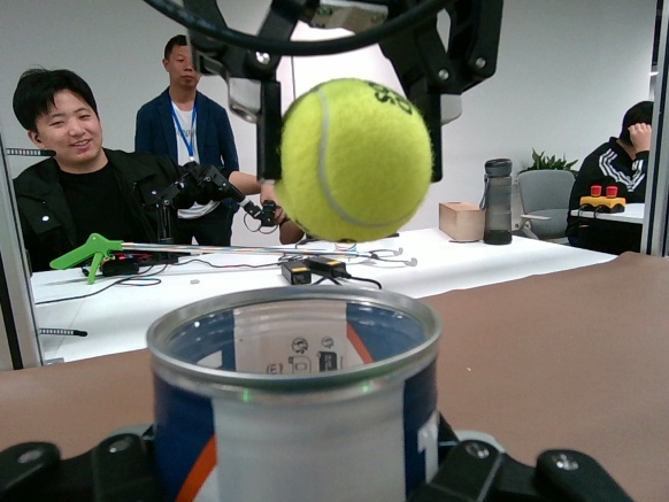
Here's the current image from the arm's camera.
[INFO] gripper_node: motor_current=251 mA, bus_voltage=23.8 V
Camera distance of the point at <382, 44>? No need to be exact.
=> Roughly 233 millimeters.
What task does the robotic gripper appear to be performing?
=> The gripper appears to be placing a tennis ball into, or removing it from, an open can.
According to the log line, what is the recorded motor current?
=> The recorded motor current is 251 mA.
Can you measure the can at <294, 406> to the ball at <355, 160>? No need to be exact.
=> Roughly 126 millimeters.
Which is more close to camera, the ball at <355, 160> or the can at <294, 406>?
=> The can.
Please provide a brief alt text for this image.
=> Robotic gripper holding a tennis ball above an open can
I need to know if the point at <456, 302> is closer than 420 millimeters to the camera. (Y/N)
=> N.
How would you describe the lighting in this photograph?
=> Bright, even indoor lighting
